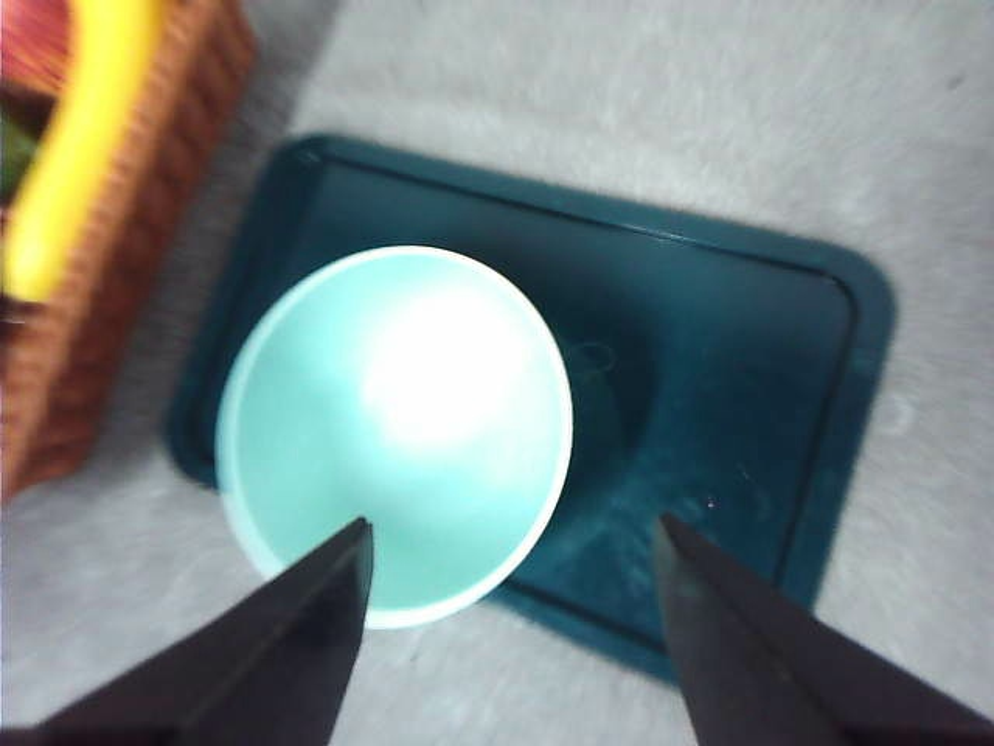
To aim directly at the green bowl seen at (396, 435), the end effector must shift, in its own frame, down.
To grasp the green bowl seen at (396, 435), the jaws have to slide left.
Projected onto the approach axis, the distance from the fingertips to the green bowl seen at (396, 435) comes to 5.9 inches.
